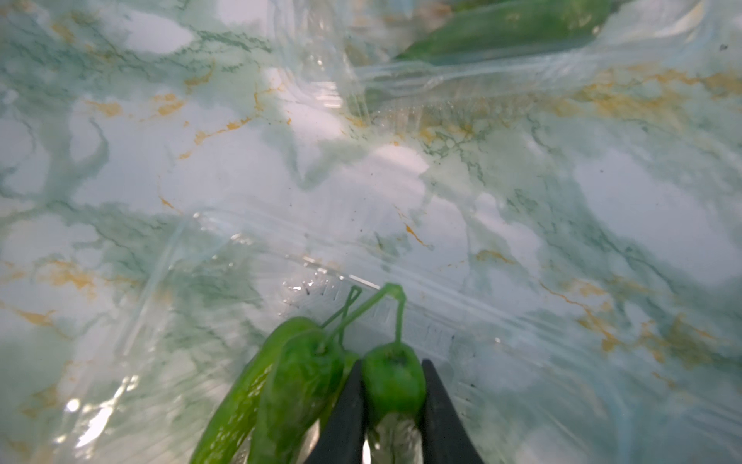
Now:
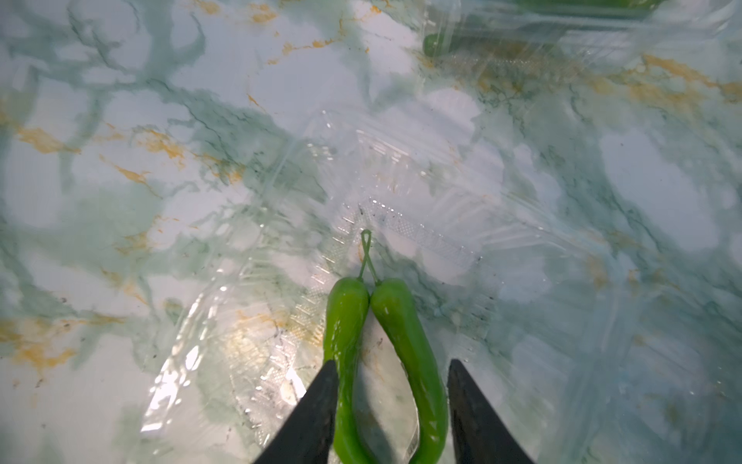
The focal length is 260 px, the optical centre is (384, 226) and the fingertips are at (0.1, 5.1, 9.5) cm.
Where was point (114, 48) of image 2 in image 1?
[9, 174]
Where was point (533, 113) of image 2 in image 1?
[490, 154]
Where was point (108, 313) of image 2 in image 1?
out of view
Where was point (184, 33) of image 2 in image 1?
[85, 143]
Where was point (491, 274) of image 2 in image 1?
[469, 356]
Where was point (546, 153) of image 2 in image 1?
[513, 199]
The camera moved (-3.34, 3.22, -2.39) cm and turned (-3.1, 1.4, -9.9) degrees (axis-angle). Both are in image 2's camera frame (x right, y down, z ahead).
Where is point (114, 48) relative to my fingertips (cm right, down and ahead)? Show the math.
Same point in image 1: (9, 174)
Lens distortion: small
With the camera's turn undone = (9, 174) rotated by (3.1, -1.4, 9.9) degrees = (-2, 89)
Disparity in x = -2 - 114 = -116 px
Pixels from centre = -2 - 384 = -386 px
Depth = (focal length · move right - pixels from centre · move ahead) / disparity = (260 · (-3.34) - (-386) · (-2.39)) / (-116) = (-868.4 - 922.54) / (-116) = -1790.94 / (-116) = 15.4 cm
Right of the camera ≈ -16.1 cm
Down from the camera ≈ -9.9 cm
Offset = (right, down, depth) - fingertips = (-16.1, -9.9, 15.4) - (0.1, 5.1, 9.5) = (-16.2, -15.0, 5.9) cm
Is that point where the fingertips would close? no
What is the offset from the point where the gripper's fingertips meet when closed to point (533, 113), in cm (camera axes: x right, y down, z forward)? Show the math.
Same point in image 1: (490, 154)
Lens distortion: small
With the camera's turn undone = (490, 154) rotated by (3.1, -1.4, 9.9) degrees = (496, 158)
Disparity in y = 158 - 113 = 45 px
Pixels from centre = 158 - 226 = -68 px
Depth = (focal length · move down - pixels from centre · move ahead) / disparity = (260 · 3.22 - (-68) · (-2.39)) / 45 = (837.2 - 162.52) / 45 = 674.68 / 45 = 15.0 cm
Right of the camera ≈ 8.6 cm
Down from the camera ≈ -6.1 cm
Offset = (right, down, depth) - fingertips = (8.6, -6.1, 15.0) - (0.1, 5.1, 9.5) = (8.5, -11.2, 5.5) cm
Is that point where the fingertips would close? no
